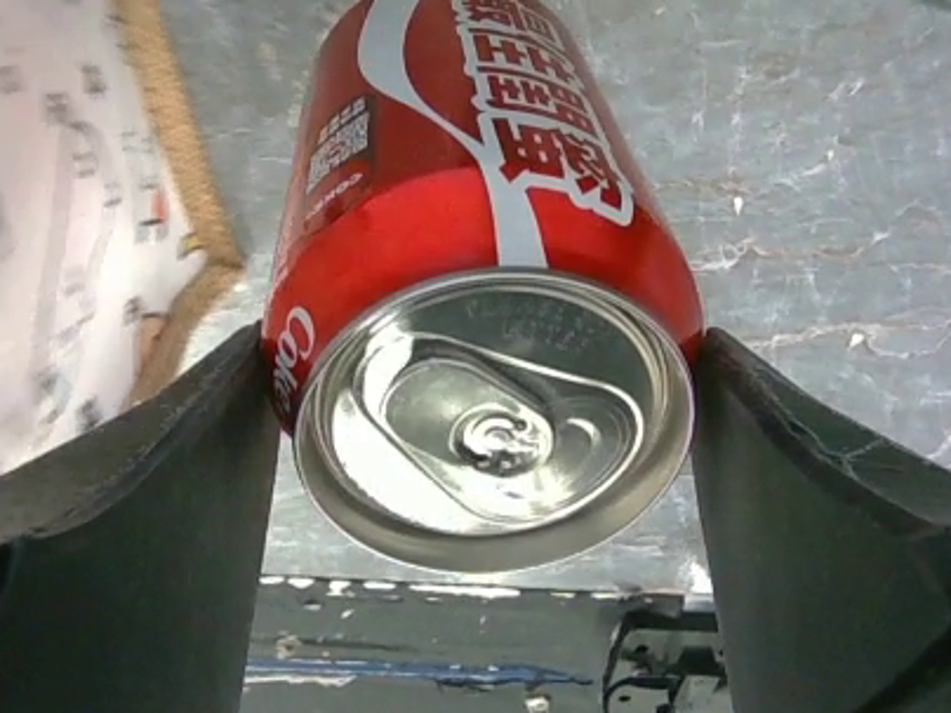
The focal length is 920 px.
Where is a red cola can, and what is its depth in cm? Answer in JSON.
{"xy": [486, 318], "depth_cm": 11.3}
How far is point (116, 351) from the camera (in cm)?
23.2
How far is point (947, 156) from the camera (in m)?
0.300
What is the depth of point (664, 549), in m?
0.400
